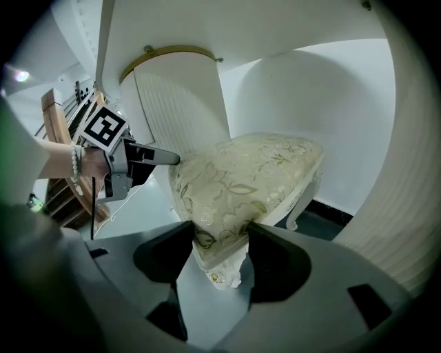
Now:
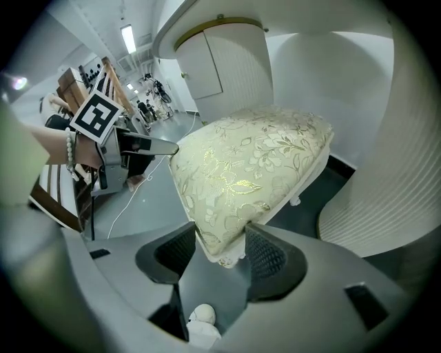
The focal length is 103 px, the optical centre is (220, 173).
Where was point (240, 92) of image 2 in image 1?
[176, 143]
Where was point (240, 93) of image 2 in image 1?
[175, 144]
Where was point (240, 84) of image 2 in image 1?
[174, 133]
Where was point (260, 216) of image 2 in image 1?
moved
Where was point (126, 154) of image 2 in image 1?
moved
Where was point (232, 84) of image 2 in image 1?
[164, 134]
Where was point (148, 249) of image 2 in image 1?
on the gripper
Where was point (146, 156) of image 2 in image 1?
moved
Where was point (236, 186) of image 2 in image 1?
moved
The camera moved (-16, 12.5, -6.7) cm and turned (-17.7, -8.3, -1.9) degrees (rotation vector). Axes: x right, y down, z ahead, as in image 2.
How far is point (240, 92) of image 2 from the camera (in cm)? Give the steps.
In image 1: (176, 143)
Lens distortion: too large to triangulate
Depth by eye ≈ 32.4 cm
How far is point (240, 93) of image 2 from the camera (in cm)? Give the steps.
In image 1: (175, 144)
Lens distortion: too large to triangulate
Depth by eye ≈ 32.5 cm
